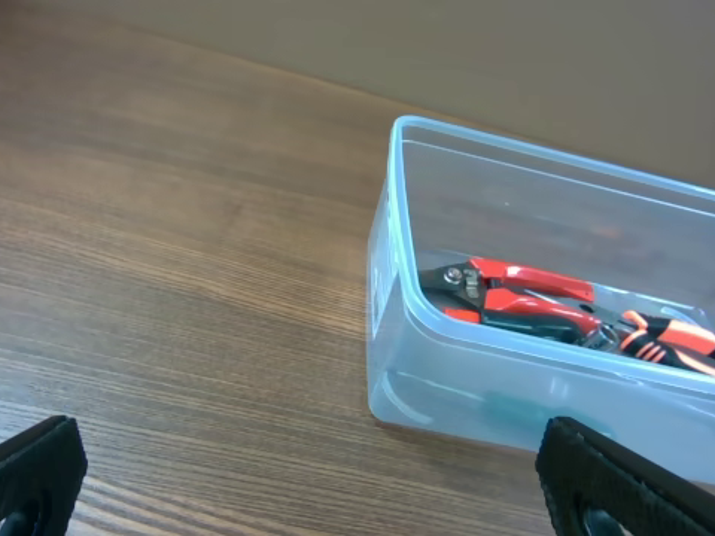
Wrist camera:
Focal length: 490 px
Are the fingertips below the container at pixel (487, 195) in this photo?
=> yes
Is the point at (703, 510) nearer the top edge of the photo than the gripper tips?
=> no
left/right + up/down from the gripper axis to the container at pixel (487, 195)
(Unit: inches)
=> 5.0 in to the right; 1.4 in down
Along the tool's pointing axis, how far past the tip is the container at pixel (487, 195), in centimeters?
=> 26.9 cm
